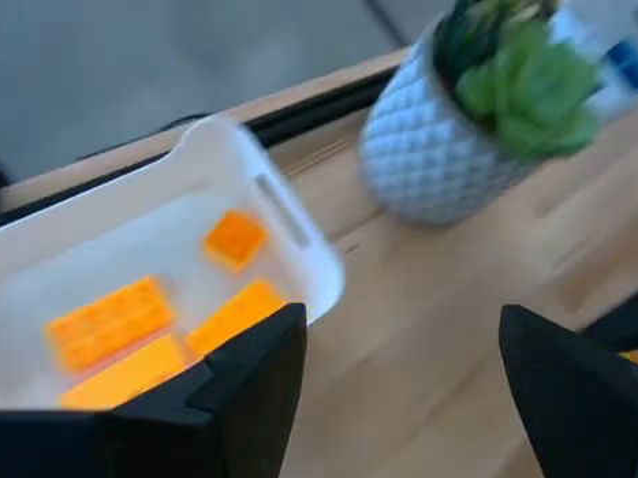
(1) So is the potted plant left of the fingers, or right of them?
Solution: My answer: right.
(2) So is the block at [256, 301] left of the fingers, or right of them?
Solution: My answer: left.
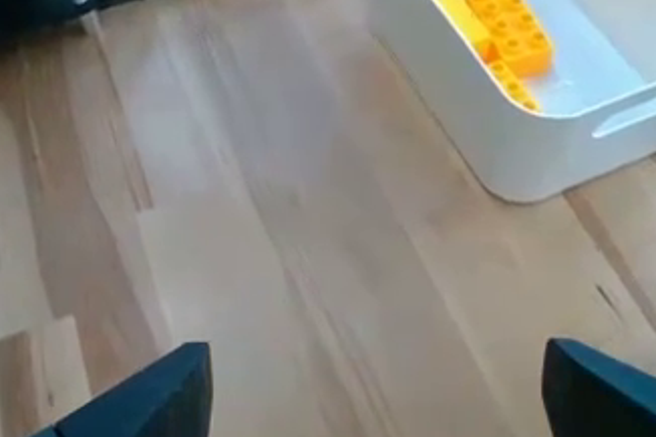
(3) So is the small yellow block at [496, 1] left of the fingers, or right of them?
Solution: My answer: right.
